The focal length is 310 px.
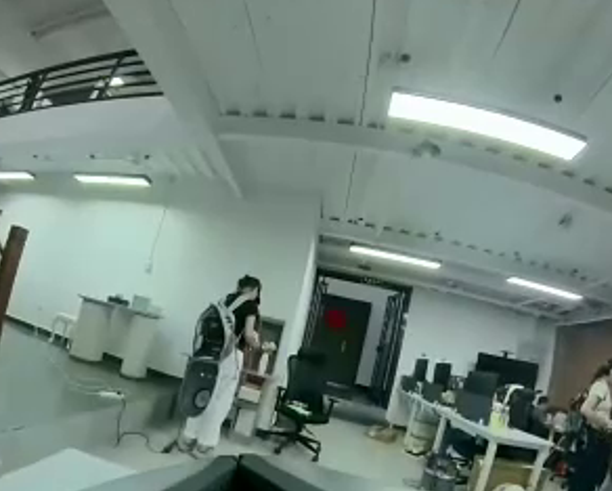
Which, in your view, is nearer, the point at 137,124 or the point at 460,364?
the point at 137,124

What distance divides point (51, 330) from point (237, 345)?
2.964m

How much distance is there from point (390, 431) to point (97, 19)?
915.4cm

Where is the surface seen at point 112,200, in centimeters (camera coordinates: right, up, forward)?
(-271.6, 73.9, 402.9)

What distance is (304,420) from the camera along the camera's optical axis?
2832 millimetres

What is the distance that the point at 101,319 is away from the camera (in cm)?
310.1

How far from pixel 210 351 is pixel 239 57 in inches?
86.04

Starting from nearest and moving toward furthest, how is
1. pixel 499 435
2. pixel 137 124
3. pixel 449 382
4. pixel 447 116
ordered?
1. pixel 447 116
2. pixel 499 435
3. pixel 137 124
4. pixel 449 382

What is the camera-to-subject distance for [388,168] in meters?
3.199

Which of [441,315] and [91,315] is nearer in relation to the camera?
[91,315]

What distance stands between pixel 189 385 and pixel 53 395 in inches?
40.61

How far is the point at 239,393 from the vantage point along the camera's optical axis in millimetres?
2696

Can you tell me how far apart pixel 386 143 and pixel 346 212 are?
172.7cm

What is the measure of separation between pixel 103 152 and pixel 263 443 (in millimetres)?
3866

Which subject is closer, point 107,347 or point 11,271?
point 11,271

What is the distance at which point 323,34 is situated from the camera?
1.918m

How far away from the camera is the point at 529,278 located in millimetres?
4280

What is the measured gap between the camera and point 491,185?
302.8 centimetres

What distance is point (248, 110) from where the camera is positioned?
105.85 inches

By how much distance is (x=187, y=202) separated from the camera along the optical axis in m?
3.969

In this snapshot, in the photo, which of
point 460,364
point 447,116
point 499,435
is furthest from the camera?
point 460,364

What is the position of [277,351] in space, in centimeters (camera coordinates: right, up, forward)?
(-27.7, -111.5, 322.7)

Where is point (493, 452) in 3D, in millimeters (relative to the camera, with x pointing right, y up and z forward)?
(1612, -1571, 2154)
